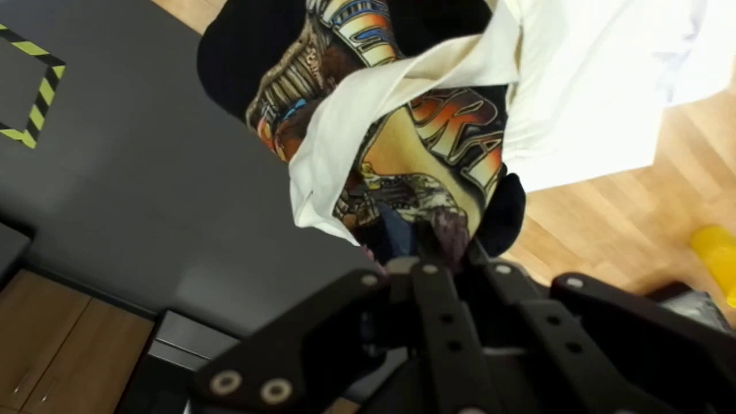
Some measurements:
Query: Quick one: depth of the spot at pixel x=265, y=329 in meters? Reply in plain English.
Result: The spot at pixel x=265, y=329 has a depth from the camera of 0.100 m.
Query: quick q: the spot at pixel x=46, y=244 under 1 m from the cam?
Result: No.
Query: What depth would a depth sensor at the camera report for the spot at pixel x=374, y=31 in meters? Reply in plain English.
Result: The photo places the spot at pixel x=374, y=31 at a depth of 0.182 m.
